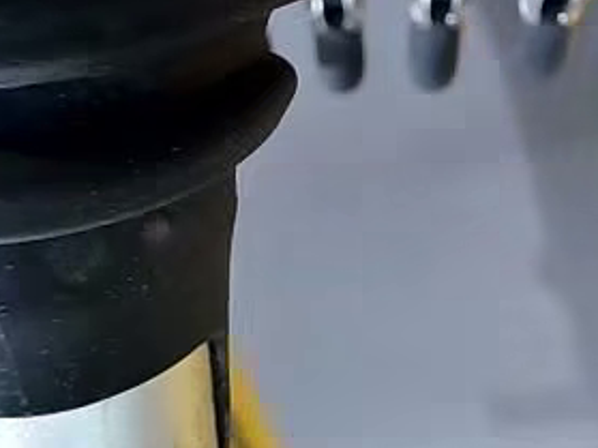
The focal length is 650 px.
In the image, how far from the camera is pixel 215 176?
79mm

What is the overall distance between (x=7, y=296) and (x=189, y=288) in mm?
23

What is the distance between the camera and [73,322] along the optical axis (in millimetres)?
84

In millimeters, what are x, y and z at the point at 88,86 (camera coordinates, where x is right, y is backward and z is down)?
(-21, -67, -14)

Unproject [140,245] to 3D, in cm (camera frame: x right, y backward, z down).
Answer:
(-1.9, -8.2, 0.2)

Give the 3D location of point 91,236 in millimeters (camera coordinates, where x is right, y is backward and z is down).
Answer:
(-24, -77, 1)

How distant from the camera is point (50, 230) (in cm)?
6.9

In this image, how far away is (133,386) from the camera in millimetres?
96

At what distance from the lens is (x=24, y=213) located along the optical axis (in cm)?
6.6

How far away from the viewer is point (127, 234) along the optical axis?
3.14 inches

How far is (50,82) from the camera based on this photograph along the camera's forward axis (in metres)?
0.066

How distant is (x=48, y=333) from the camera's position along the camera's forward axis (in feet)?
0.276

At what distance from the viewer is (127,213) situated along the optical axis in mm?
72
